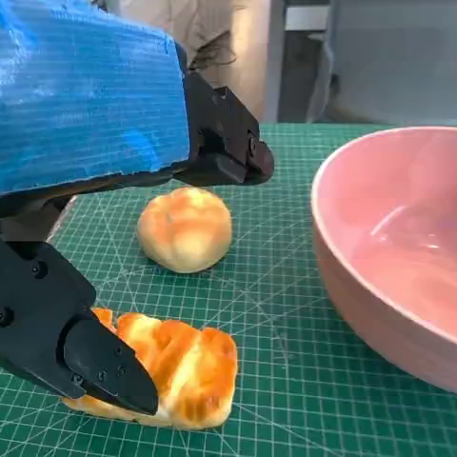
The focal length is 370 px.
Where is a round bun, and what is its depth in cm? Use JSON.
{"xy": [183, 229], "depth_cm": 29.0}
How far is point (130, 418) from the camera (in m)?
0.216
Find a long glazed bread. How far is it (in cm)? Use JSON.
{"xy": [172, 366], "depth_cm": 20.8}
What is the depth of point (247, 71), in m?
2.299
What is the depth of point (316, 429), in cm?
21.5
